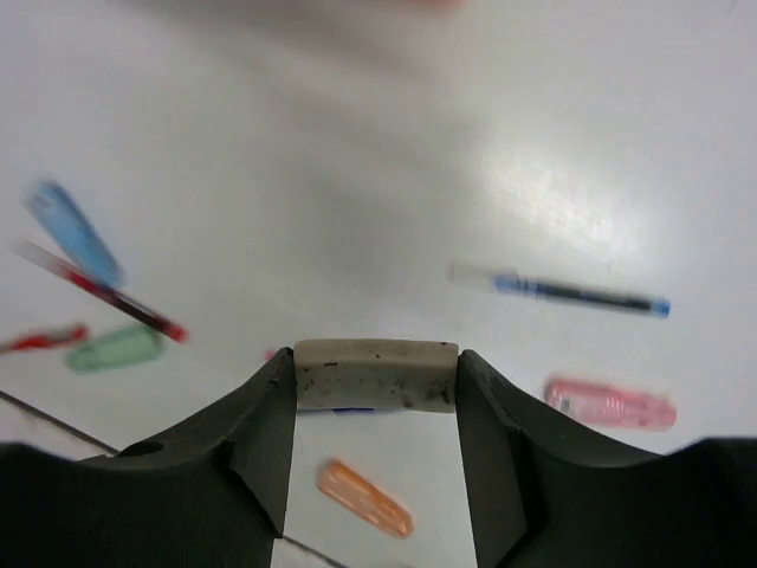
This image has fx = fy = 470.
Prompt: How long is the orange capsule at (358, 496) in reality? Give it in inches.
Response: approximately 3.5 inches

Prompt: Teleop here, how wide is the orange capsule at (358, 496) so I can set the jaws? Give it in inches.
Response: approximately 1.1 inches

